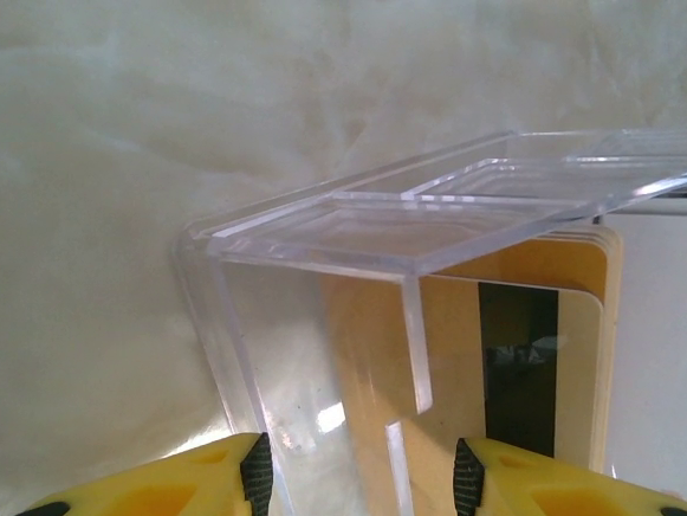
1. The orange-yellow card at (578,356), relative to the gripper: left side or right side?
right
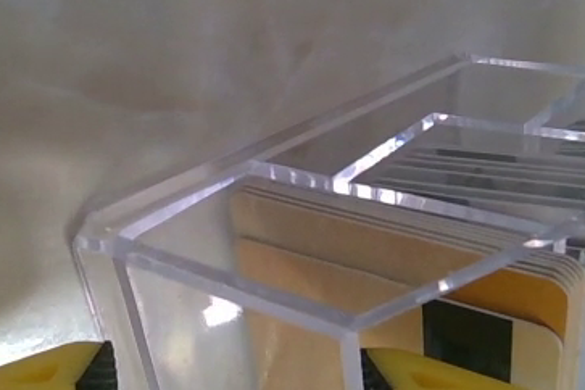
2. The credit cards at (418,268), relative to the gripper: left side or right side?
right
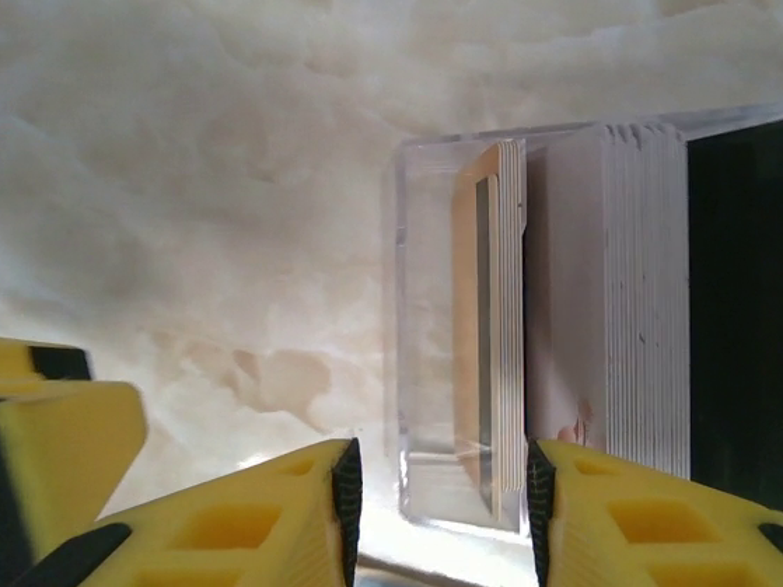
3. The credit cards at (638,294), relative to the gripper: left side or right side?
right
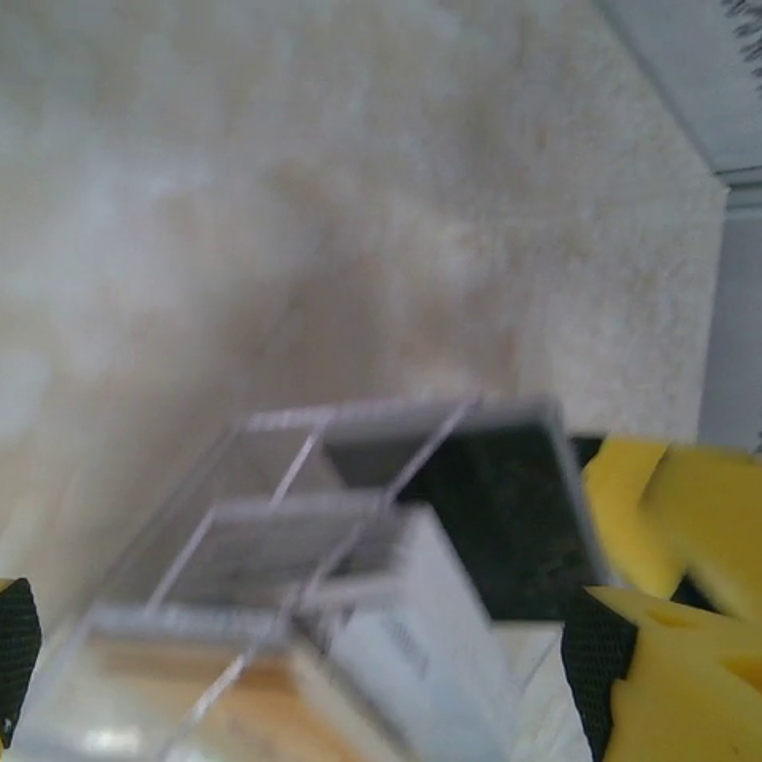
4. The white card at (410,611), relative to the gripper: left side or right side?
right
